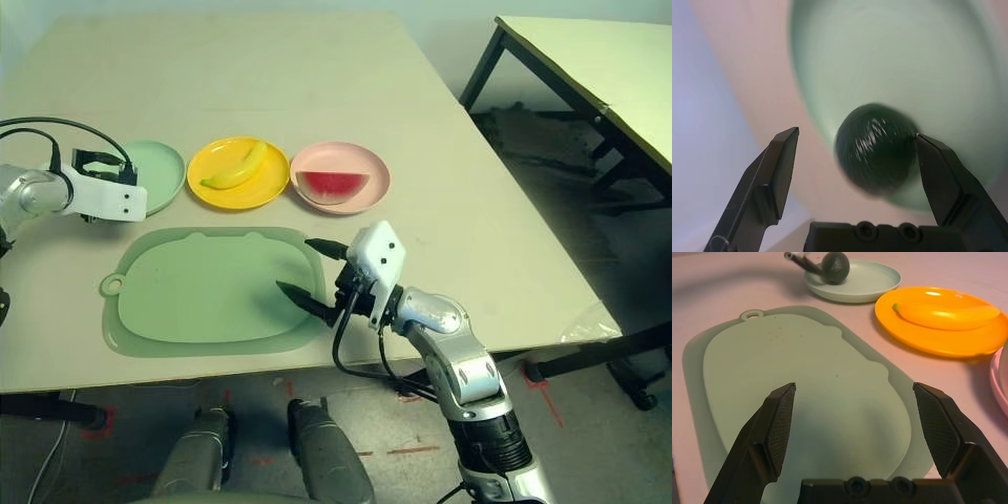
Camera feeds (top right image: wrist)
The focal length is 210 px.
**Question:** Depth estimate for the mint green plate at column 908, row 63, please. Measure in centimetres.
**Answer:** 13.3

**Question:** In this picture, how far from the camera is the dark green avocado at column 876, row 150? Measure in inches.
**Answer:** 4.9

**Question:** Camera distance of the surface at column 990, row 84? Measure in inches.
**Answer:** 3.9

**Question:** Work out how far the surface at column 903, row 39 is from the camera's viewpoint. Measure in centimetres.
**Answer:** 12.8

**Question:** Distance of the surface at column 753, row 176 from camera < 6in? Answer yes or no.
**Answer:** yes

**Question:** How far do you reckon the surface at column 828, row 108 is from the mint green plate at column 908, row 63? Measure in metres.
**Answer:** 0.118

